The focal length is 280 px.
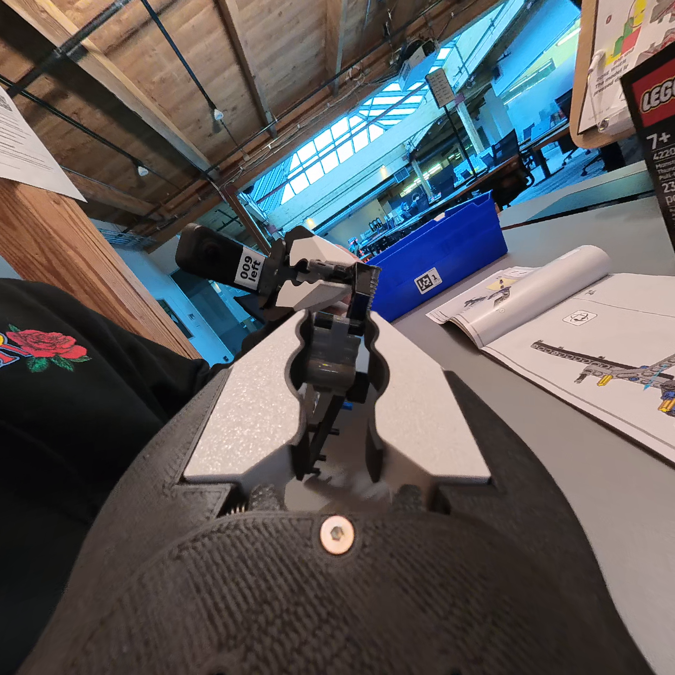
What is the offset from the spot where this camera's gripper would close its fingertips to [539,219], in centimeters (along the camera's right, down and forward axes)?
(38.9, -21.3, 39.2)

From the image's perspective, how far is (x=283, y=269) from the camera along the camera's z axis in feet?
0.887

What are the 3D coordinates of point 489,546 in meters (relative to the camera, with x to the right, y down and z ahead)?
(0.026, 0.036, 0.048)

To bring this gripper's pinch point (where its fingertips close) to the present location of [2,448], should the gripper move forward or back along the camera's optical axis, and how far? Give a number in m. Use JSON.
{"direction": "forward", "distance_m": 0.049}

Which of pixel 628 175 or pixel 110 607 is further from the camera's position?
pixel 628 175

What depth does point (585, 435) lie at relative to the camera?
146 millimetres

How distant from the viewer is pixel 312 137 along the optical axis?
15.874ft

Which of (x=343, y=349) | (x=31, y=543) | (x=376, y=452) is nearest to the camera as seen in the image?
(x=376, y=452)

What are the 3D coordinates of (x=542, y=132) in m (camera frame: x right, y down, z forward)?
(3.067, -3.062, 4.234)

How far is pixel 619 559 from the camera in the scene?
0.333ft

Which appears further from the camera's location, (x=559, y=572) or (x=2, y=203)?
(x=2, y=203)

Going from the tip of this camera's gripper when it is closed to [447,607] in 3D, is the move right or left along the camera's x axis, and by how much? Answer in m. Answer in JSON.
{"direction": "right", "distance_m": 0.016}

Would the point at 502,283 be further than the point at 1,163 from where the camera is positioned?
No

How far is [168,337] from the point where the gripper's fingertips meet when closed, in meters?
0.918

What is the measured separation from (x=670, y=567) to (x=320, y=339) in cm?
14.6

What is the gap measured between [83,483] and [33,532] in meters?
0.044

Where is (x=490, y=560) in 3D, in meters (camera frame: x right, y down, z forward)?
(0.025, 0.037, 0.047)

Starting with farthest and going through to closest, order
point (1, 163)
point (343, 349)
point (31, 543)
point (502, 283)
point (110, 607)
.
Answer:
1. point (1, 163)
2. point (502, 283)
3. point (31, 543)
4. point (343, 349)
5. point (110, 607)

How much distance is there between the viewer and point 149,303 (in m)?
0.911

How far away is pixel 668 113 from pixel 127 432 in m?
0.489

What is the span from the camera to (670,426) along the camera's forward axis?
125 millimetres

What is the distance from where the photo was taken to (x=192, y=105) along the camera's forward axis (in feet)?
11.443

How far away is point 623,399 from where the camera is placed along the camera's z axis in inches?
5.84

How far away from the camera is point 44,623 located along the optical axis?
16.8 centimetres

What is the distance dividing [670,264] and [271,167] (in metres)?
5.638

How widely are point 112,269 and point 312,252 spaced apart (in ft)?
3.013

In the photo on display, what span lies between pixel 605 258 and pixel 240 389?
0.311 meters
